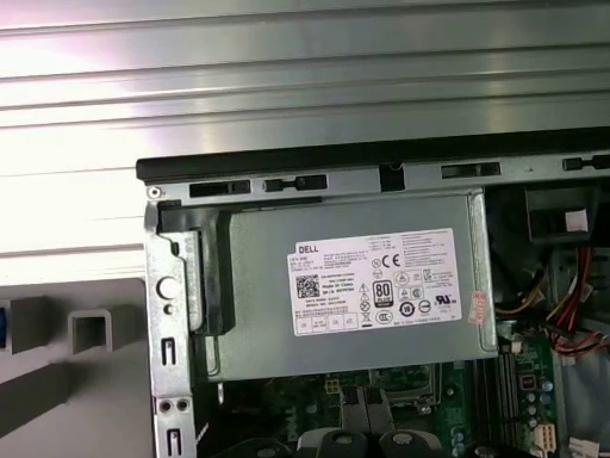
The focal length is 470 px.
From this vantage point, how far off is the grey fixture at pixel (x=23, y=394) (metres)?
about 0.317 metres
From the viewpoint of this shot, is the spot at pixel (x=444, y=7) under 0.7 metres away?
yep
